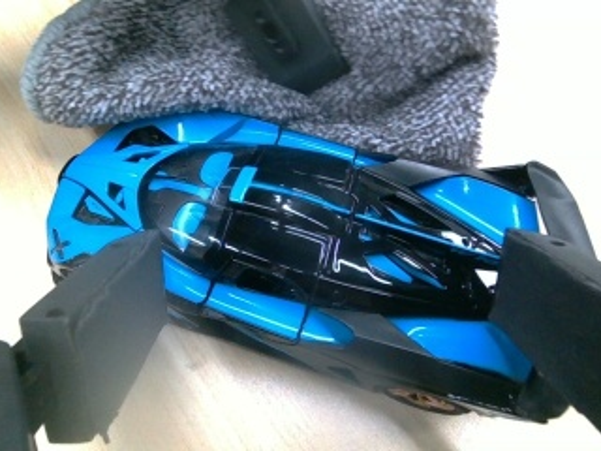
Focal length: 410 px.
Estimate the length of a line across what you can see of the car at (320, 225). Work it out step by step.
True size ≈ 6.2 cm
Endpoints: (299, 360), (334, 144)
Size in the image = √((334 - 299)² + (360 - 144)²) = 219 px
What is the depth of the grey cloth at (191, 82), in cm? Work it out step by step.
True size ≈ 14.5 cm
Endpoints: (23, 82), (489, 82)
Size in the image = 489 - 23 = 466 px
Depth = focal length × true size / size in the image = 410 × 14.5 / 466 = 12.8 cm
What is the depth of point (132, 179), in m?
0.12
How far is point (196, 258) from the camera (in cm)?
10.4
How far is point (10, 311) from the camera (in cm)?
12.1
